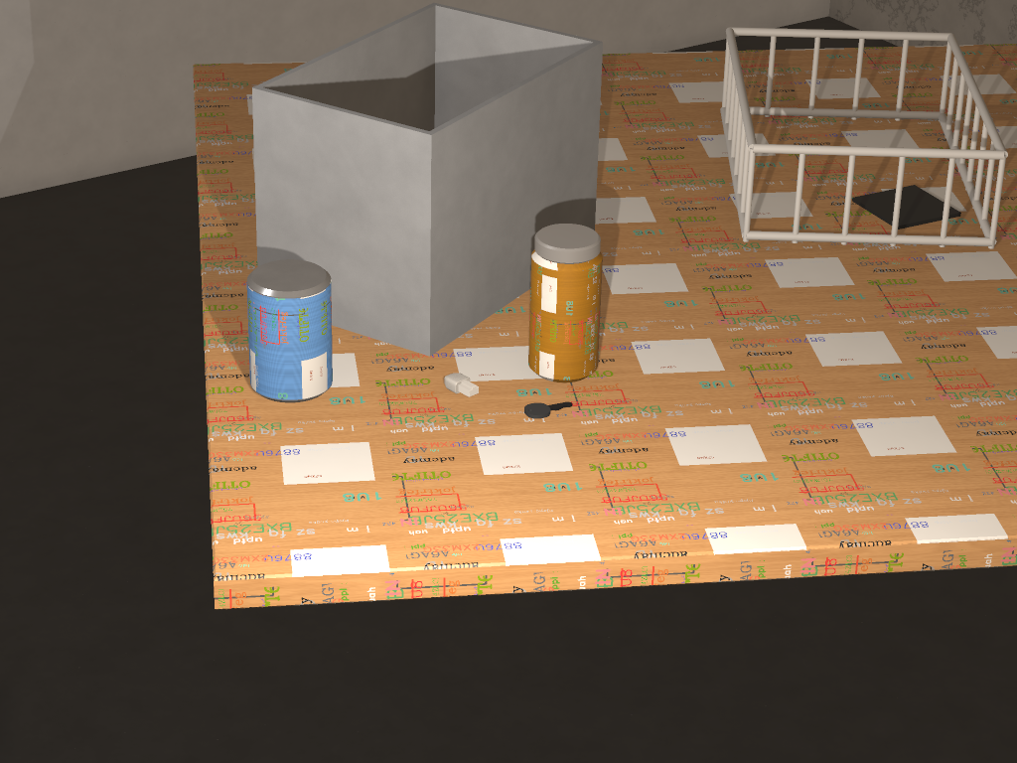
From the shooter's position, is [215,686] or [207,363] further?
[215,686]

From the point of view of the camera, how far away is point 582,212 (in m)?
2.344

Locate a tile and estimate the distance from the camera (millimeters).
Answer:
(911, 207), 2482 millimeters

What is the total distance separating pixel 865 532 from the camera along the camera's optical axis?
190.3 cm

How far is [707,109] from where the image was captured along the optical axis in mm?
2733

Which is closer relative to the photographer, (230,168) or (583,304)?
(583,304)

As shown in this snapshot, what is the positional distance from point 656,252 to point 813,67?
1.434 feet

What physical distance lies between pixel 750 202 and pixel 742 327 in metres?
0.204

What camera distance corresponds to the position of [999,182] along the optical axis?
2.368 m

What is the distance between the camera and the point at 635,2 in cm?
545.4

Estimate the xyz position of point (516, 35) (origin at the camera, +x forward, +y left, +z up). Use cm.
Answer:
(232.9, -0.8, 34.6)

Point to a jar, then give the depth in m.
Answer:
[565, 302], 2.076 m

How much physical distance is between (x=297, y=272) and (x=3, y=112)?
2749 millimetres

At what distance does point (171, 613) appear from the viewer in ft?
11.165

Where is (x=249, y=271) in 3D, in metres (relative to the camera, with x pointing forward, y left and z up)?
(2.315, 0.257, 0.109)

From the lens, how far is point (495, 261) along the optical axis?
2218 mm

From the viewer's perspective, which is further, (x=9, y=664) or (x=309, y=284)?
(x=9, y=664)

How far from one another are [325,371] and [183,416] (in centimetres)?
189.1

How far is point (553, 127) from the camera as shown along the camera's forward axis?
7.367 feet
